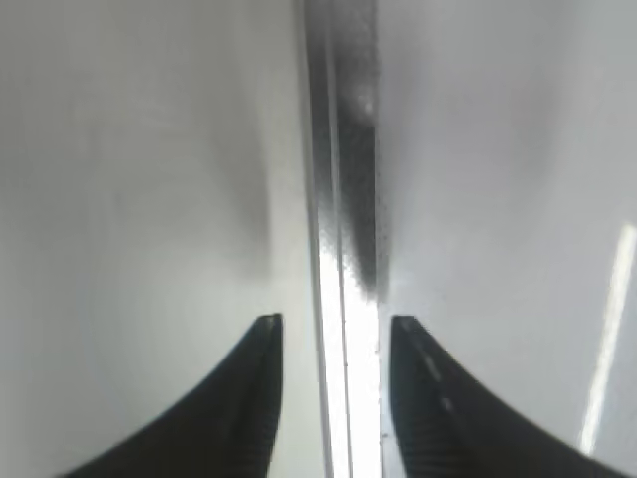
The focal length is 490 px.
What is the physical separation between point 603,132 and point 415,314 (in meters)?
0.067

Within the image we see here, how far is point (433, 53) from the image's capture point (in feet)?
0.362

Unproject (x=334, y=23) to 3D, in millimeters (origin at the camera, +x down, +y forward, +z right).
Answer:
(-44, 107, 4)

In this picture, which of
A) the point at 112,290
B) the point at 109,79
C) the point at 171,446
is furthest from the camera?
the point at 112,290

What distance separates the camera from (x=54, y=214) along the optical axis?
12.8cm

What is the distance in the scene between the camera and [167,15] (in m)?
0.108

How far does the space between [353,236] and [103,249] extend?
6.8cm

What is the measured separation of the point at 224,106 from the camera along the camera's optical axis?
0.115 metres

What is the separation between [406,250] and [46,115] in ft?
0.312

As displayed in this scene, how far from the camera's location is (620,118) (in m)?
0.121

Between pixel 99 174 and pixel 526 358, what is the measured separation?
0.131 meters

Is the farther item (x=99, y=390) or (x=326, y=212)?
(x=99, y=390)

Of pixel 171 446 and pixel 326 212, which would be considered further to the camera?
pixel 326 212

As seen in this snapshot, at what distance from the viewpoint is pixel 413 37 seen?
109 millimetres

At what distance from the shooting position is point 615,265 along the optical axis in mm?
138

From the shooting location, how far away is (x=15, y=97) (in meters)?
0.116

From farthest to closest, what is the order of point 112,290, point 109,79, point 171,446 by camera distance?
point 112,290, point 109,79, point 171,446

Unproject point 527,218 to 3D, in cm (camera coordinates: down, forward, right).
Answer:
(-0.1, 12.9, 5.5)

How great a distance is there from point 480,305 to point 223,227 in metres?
0.075

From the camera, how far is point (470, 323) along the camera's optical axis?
0.142 meters

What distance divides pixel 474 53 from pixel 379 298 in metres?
0.067

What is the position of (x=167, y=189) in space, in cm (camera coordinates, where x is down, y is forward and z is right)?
(-0.8, 12.5, -3.8)

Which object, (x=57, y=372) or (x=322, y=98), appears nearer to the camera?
(x=322, y=98)
